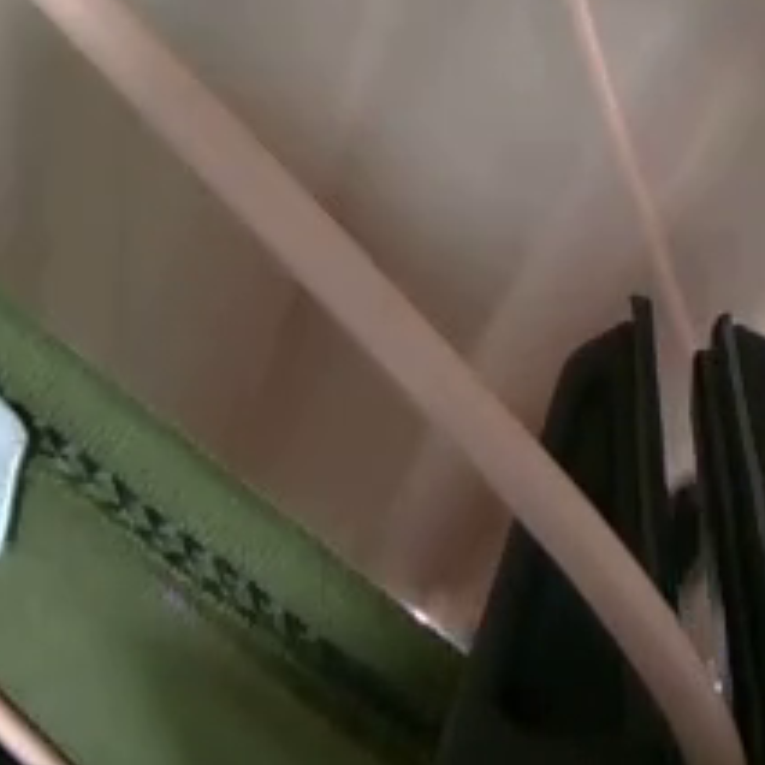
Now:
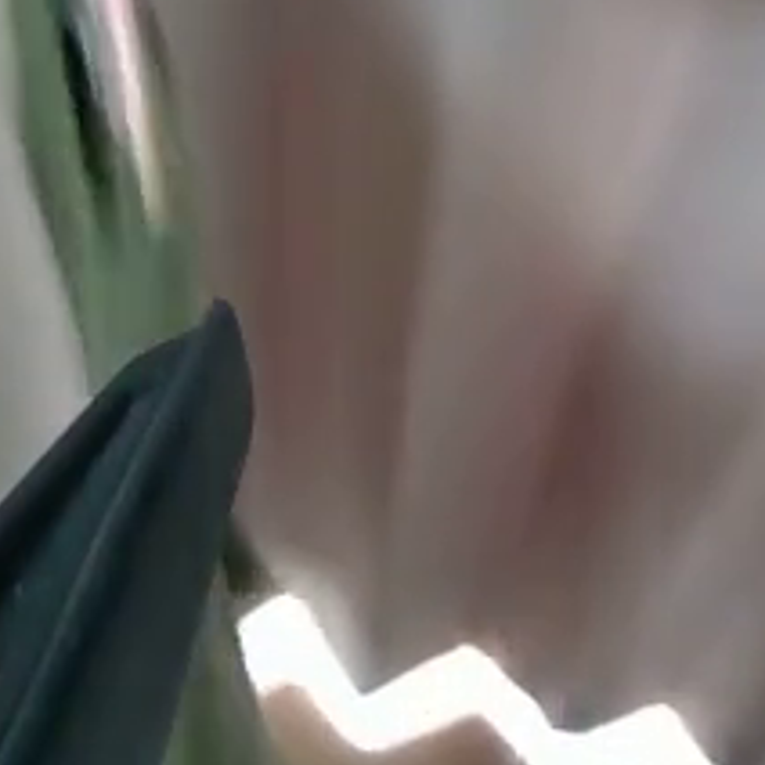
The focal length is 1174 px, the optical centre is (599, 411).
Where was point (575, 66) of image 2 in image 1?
out of view
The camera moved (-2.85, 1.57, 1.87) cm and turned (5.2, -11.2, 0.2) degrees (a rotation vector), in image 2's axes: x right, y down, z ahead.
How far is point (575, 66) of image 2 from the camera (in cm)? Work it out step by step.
In image 1: out of view, so can't triangulate
Depth ≈ 55.8 cm
